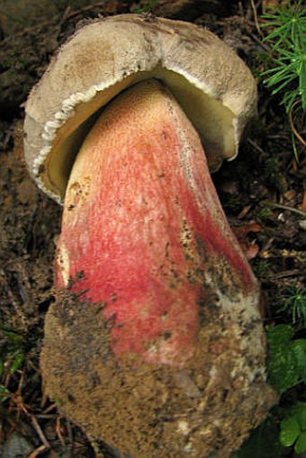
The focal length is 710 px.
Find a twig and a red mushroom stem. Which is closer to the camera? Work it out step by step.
Twig: at (39, 430), depth ≈ 29.8 cm
Red mushroom stem: at (150, 229), depth ≈ 25.3 cm
Depths: 25.3 < 29.8
Closer to the camera: red mushroom stem
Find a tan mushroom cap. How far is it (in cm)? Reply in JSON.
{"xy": [125, 67], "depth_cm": 25.3}
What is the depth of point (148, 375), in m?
0.239
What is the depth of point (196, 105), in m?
0.292
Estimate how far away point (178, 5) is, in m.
0.360
